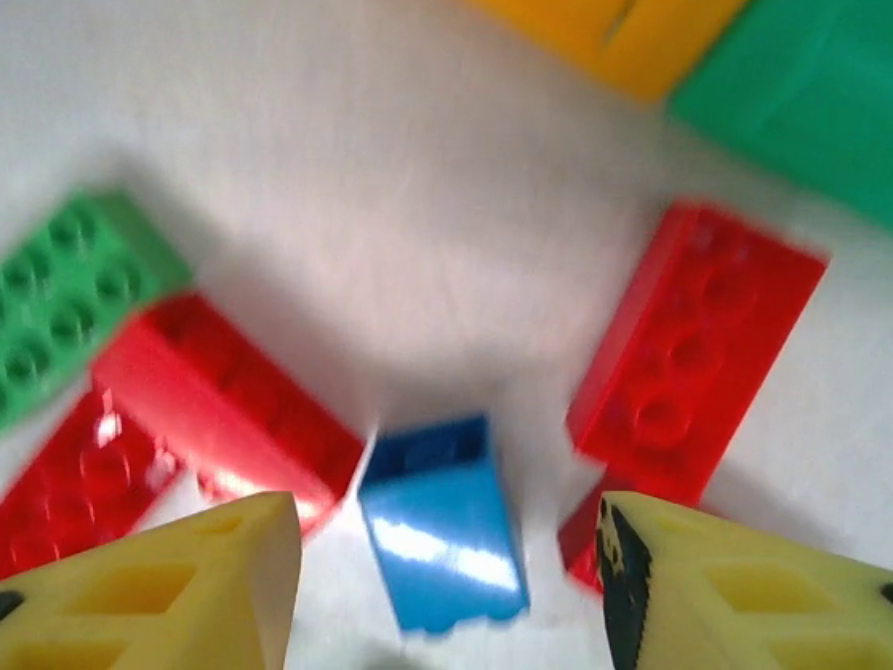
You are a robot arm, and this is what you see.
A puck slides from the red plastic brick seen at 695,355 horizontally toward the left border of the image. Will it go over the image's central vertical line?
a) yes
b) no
a

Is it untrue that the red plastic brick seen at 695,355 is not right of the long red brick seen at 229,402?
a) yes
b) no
a

